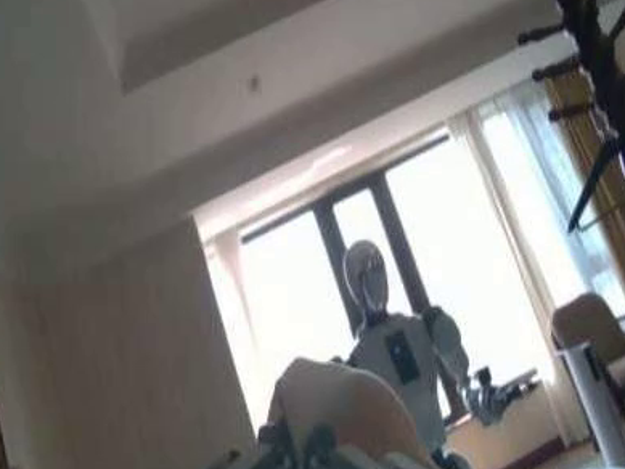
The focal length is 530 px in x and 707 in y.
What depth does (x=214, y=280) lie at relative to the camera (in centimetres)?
447.2

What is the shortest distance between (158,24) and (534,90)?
13.016 ft

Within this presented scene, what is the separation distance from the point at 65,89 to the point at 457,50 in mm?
2740

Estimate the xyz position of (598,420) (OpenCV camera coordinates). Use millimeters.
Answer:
(1738, 854, 3300)

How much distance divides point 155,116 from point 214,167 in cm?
76.1

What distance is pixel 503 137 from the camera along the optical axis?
5141mm

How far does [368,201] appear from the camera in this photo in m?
5.08

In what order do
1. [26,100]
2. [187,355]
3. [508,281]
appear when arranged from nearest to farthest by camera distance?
[26,100] → [187,355] → [508,281]

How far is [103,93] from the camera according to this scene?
2.55 meters

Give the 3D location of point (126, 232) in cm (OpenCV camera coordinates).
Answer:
(-126.8, -1.3, 346.3)

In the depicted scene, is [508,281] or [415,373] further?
[508,281]

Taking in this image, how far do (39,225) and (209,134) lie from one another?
3.864 feet

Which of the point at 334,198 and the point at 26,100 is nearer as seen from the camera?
the point at 26,100

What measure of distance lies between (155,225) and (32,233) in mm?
780

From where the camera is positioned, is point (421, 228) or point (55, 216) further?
point (421, 228)

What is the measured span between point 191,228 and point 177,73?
3.723 feet

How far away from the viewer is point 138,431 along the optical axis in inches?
129.69

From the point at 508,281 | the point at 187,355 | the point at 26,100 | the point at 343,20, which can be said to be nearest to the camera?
the point at 26,100

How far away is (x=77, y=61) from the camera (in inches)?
90.46

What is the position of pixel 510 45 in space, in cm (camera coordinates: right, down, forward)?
(142.6, -102.6, 397.4)

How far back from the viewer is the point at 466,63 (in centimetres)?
392.7

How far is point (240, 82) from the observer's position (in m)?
3.06

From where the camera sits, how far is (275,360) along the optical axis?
14.631 feet
